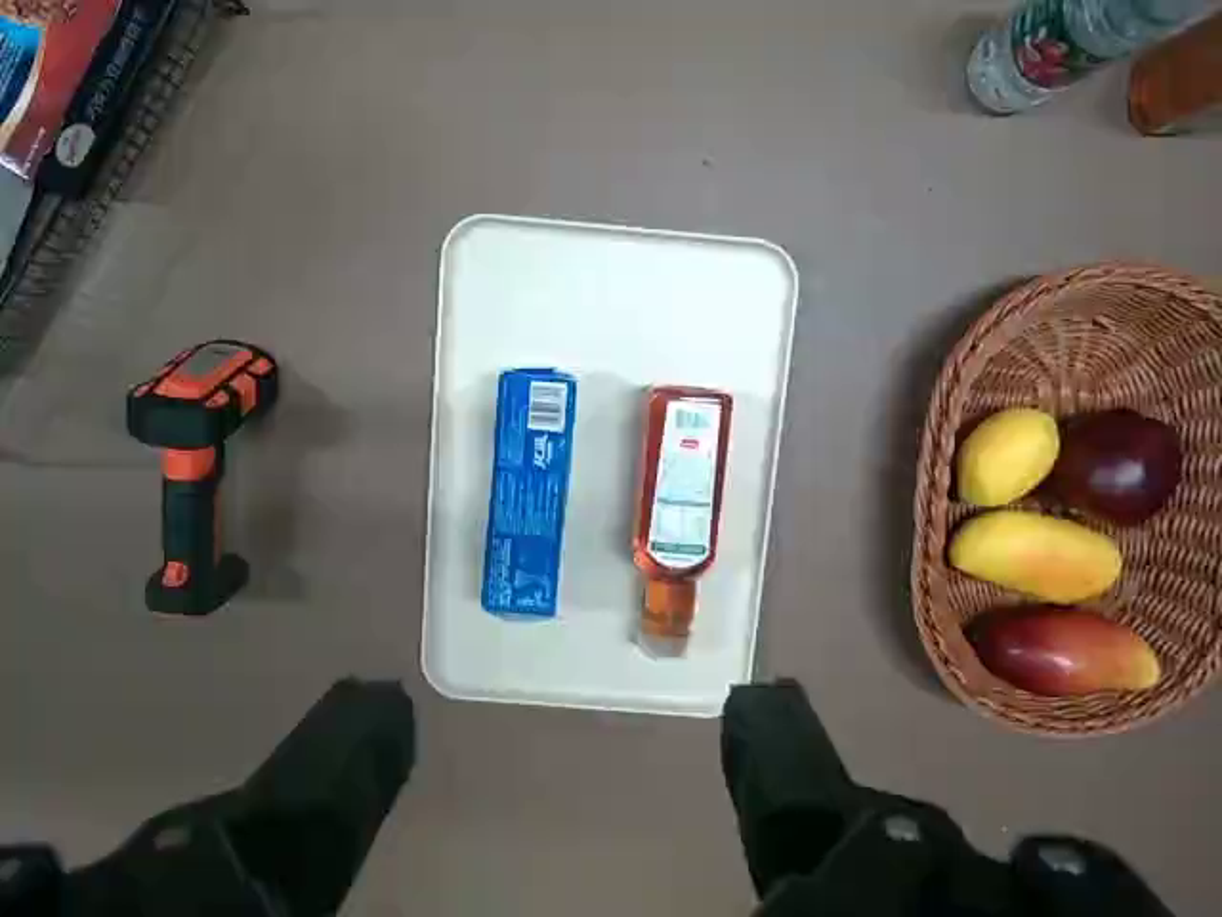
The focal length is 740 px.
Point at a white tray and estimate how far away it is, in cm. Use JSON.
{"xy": [611, 285], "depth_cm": 55.4}
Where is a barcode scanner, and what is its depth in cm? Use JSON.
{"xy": [191, 469], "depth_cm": 50.2}
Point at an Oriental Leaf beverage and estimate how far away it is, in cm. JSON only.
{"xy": [676, 503], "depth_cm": 51.9}
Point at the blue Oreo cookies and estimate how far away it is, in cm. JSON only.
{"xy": [526, 495], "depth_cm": 52.1}
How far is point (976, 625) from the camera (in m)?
0.58
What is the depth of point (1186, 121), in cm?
51.8
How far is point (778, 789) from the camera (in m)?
0.10
